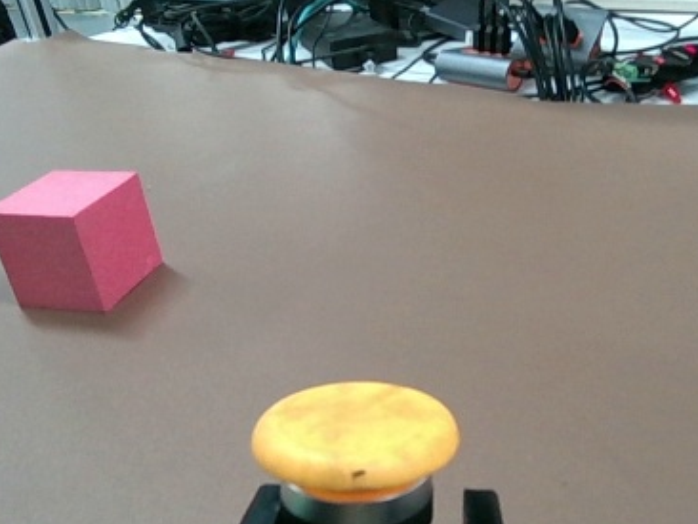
Less than 100 mm between the lens and the point at [445, 359]? True or false?
false
what depth is the point at [390, 229] at
(in millimeters) No need to be exact. Tell me briefly.
The depth of the point at [390, 229] is 462 mm.
how far between the point at [424, 416] and the point at [143, 359]
(in millimeters) No need to be exact. Reply in plain English.
Straight-line distance, the point at [424, 416] to the point at [143, 359]: 265 mm.
Please report the distance between the lens and the point at [143, 359]. (in millimeters) No need to be exact. Use a full sentence.
The range from the camera to the point at [143, 359] is 372 mm.
Can you tell how far the point at [424, 416] is from the camera, in millimeters? No need to be exact. Use a full sentence.
In camera coordinates, the point at [424, 416] has a depth of 134 mm.
How do the point at [388, 368] and the point at [498, 101] compare, which is closer to the camera? Use a full sentence.
Weighing the point at [388, 368] against the point at [498, 101] for camera distance, the nearer is the point at [388, 368].
